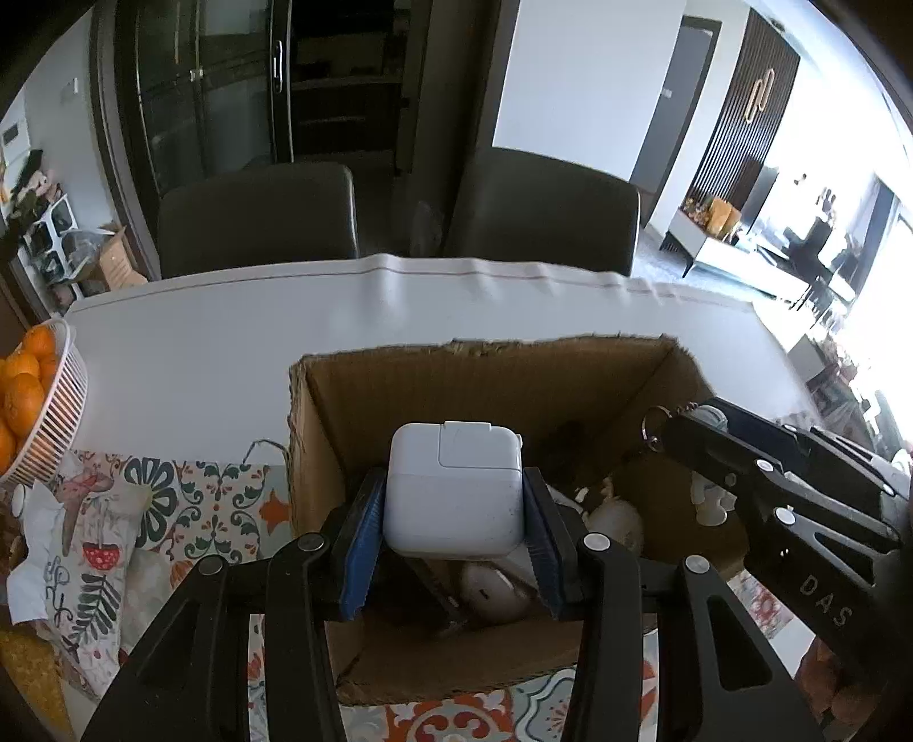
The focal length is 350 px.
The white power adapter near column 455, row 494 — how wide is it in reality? The white power adapter near column 455, row 494 measures 4.3 centimetres across.
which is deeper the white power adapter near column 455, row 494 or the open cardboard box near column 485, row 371 From the camera's viewpoint, the farther of the white power adapter near column 455, row 494 and the open cardboard box near column 485, row 371 is the open cardboard box.
